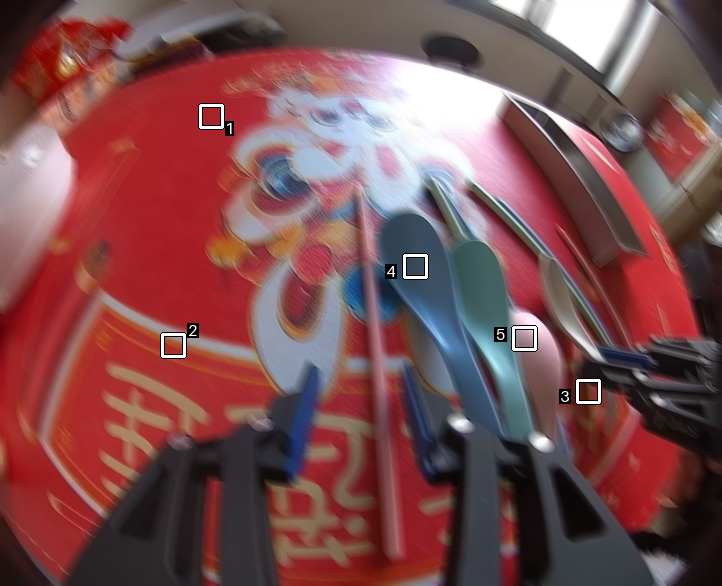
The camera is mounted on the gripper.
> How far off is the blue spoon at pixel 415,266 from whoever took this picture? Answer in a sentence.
In camera coordinates, the blue spoon at pixel 415,266 has a depth of 5.9 in.
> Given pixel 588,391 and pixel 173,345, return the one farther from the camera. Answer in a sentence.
Measured from the camera, the farther of pixel 588,391 and pixel 173,345 is pixel 588,391.
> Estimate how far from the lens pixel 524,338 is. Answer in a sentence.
The z-distance from the camera to pixel 524,338 is 5.4 in.
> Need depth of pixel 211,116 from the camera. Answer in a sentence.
In this image, the depth of pixel 211,116 is roughly 8.7 in.
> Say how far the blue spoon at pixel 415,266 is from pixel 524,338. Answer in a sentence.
In the real scene, the blue spoon at pixel 415,266 and pixel 524,338 are separated by 3.0 in, point to point.
